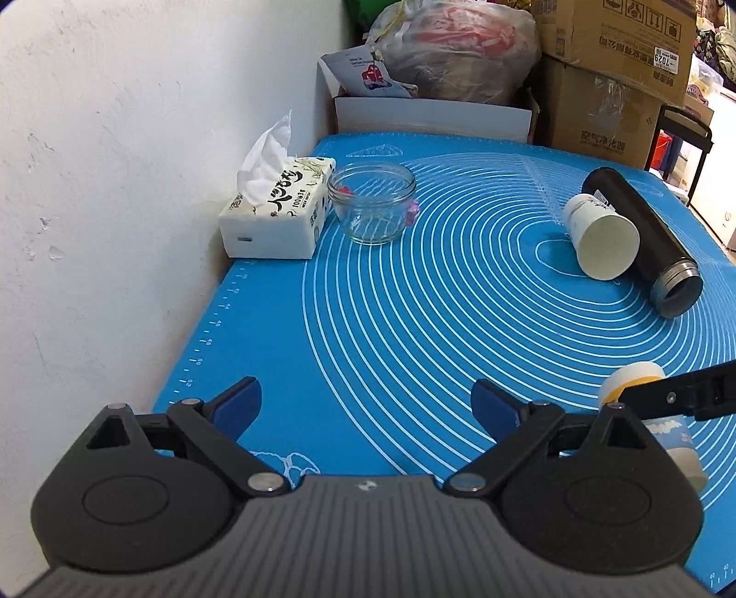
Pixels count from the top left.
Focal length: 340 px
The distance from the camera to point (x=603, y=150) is 528 mm.
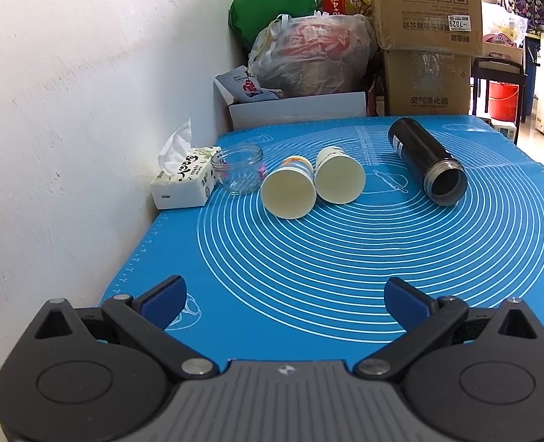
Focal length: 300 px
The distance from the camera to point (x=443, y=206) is 346 mm.
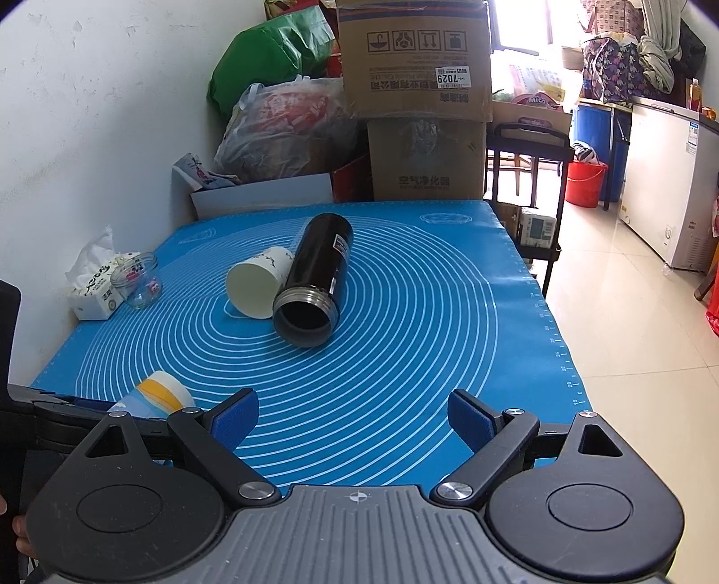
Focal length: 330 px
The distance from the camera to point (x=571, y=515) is 44 mm.
